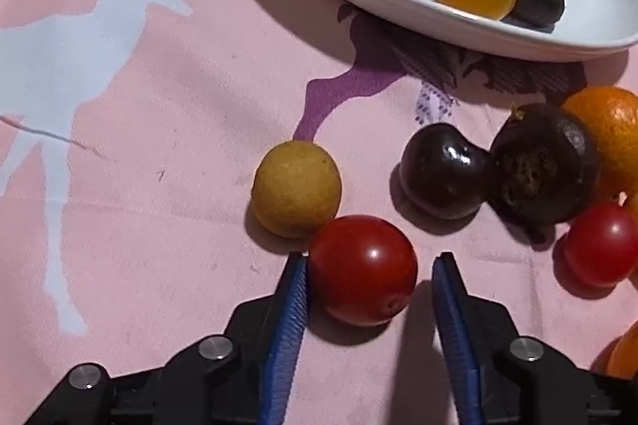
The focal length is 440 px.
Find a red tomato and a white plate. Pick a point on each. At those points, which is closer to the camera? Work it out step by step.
Red tomato: at (366, 271), depth: about 10.7 cm
White plate: at (605, 24), depth: about 23.1 cm
Comparison: 10.7 < 23.1
Answer: red tomato
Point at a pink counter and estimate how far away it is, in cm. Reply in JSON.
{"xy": [105, 203], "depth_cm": 12.5}
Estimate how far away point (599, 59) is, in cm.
22.8
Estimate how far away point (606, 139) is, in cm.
13.7
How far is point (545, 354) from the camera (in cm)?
7.3
